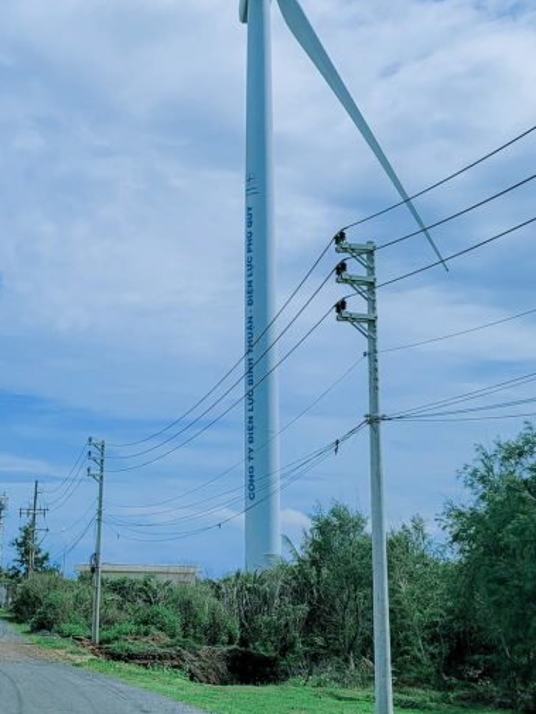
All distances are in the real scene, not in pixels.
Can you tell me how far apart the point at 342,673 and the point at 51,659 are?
35.5 feet

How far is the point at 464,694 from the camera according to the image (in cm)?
3426

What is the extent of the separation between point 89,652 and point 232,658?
585 cm

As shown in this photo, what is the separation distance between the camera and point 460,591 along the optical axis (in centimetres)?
3477

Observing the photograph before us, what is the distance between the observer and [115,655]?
4163 centimetres

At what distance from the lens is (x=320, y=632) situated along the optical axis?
44047 mm

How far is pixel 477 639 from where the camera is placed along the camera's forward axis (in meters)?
37.9

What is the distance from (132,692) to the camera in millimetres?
25916

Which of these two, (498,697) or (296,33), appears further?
(296,33)

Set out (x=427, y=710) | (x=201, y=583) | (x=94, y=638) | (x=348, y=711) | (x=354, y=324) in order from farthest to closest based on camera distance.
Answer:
(x=201, y=583)
(x=94, y=638)
(x=427, y=710)
(x=348, y=711)
(x=354, y=324)

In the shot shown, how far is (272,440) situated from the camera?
4154 cm

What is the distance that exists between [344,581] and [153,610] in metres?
12.7

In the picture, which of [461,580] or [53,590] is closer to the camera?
[461,580]

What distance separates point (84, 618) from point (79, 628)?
2.57 m

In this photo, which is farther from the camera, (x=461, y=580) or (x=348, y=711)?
(x=461, y=580)

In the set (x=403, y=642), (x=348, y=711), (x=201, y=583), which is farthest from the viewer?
(x=201, y=583)

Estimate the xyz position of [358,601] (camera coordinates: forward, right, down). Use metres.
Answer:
(43.06, 3.61, 9.90)

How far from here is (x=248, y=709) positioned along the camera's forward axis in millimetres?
23050

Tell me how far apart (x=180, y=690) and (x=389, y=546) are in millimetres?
17083

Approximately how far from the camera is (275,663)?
42322 mm

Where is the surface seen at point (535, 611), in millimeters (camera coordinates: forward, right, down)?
(30544, 7561, 7165)

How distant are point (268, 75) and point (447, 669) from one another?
24.0 meters

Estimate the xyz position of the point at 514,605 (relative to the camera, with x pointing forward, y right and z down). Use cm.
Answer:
(3117, 712, 717)
